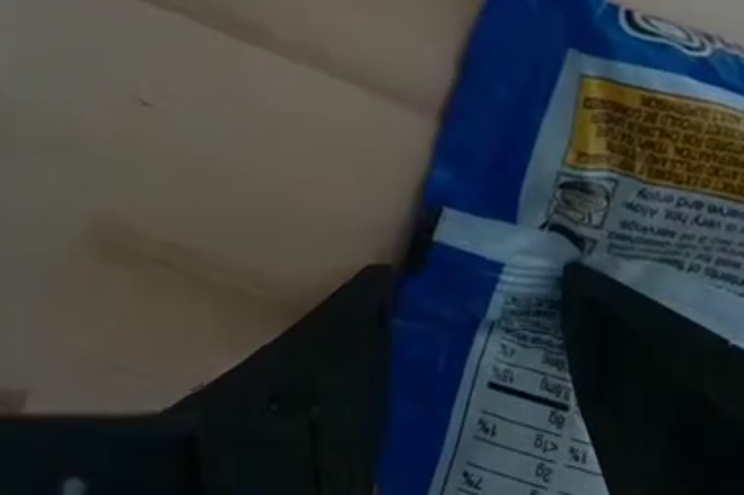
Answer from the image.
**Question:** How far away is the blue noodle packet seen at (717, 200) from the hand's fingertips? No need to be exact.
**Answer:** Roughly 0.04 m.

